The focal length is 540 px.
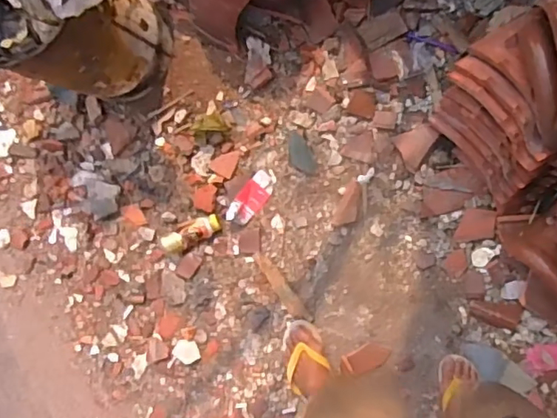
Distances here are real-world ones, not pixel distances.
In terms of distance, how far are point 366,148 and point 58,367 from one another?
33.33 inches

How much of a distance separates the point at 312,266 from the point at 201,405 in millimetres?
401

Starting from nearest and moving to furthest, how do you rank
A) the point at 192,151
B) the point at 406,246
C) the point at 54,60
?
the point at 54,60 < the point at 406,246 < the point at 192,151

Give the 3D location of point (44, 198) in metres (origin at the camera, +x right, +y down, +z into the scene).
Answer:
(-0.510, -0.022, 1.380)

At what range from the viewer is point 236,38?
1.257 m

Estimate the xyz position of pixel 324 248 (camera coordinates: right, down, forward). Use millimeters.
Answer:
(112, 91, 1242)

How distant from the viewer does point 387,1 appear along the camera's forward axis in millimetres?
1237

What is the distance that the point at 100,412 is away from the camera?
1317 mm

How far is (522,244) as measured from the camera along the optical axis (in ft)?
3.563

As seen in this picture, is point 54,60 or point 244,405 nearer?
point 54,60

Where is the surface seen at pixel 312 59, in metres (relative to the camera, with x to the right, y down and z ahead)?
(0.085, -0.340, 1.257)

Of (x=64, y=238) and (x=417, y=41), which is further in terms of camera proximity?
(x=64, y=238)

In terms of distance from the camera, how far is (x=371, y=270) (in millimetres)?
1203

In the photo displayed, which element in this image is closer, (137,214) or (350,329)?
(350,329)

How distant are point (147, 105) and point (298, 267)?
0.502 meters

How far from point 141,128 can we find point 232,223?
30.4 cm

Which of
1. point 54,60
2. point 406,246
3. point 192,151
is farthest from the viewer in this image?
point 192,151

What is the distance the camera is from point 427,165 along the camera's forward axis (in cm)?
118.8

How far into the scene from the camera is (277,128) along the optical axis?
4.146 feet

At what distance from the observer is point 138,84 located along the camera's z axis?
50.58 inches

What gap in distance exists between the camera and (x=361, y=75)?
1234 mm

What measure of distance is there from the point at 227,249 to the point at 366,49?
1.825ft

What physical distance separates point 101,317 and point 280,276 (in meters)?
0.414
